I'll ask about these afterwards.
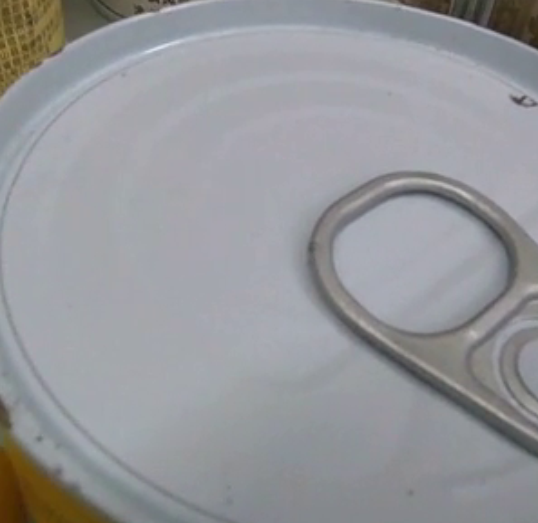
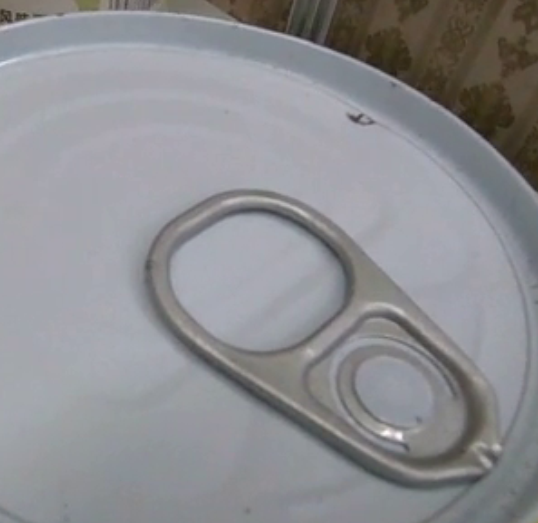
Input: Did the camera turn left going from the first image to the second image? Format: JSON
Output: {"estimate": "no"}
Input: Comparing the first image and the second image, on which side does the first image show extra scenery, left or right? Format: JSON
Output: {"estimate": "left"}
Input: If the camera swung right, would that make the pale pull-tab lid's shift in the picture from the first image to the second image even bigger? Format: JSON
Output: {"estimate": "yes"}
